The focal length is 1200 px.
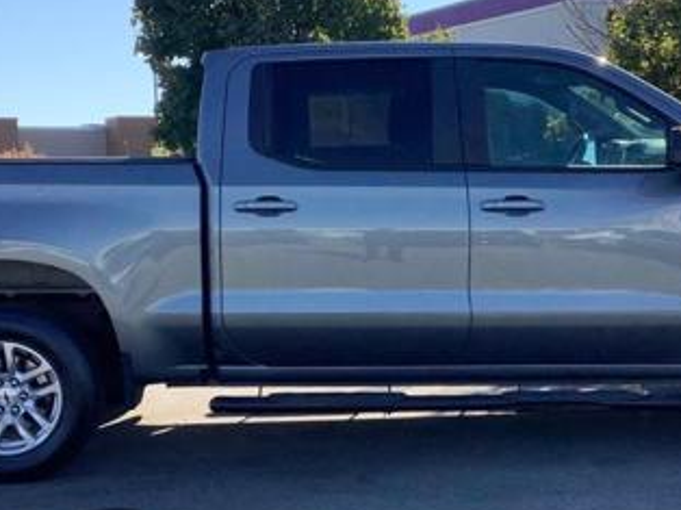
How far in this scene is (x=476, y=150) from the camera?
6.03 meters

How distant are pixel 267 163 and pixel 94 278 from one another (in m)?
1.03

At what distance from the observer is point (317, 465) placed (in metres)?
6.36

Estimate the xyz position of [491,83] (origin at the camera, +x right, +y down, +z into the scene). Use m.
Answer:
(0.77, -0.87, 6.13)

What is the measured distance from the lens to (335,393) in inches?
239

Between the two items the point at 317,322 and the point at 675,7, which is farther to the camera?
the point at 675,7

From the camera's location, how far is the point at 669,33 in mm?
13229

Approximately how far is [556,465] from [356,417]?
1.60m

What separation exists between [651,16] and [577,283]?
27.3 feet

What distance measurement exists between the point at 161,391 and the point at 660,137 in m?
4.34

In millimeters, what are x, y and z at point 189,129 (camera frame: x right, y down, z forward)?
(-2335, -1947, 18776)

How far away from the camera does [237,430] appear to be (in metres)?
7.22

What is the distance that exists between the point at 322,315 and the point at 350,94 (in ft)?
3.73

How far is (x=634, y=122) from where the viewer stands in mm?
6047

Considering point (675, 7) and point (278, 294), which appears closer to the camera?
point (278, 294)

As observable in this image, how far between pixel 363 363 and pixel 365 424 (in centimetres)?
119

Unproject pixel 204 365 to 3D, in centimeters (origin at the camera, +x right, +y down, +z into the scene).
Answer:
(-69, 57, 614)

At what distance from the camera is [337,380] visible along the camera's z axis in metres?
6.14

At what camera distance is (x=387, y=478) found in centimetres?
604

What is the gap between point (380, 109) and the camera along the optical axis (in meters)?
6.13
